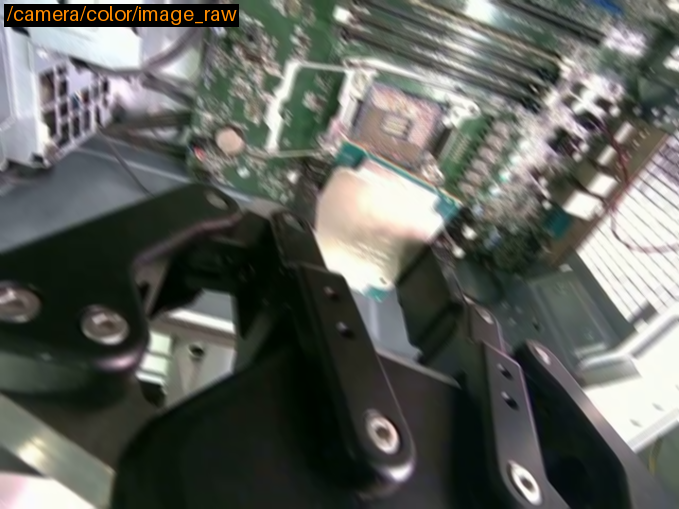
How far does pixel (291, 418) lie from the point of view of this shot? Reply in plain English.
The camera is 6.7 centimeters from pixel (291, 418).
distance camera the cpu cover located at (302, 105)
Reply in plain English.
Maybe 30.1 centimeters.
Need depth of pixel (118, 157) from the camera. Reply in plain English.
That's 31.3 centimeters.
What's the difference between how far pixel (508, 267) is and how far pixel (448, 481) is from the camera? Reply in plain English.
Close to 30.8 centimeters.
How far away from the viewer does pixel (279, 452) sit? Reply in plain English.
About 6.1 centimeters from the camera.
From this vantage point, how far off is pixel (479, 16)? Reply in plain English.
Somewhere near 26.2 centimeters.
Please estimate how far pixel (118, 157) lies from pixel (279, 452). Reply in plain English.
It's about 31.3 centimeters.
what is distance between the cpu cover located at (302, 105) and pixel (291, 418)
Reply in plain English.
Somewhere around 26.9 centimeters.
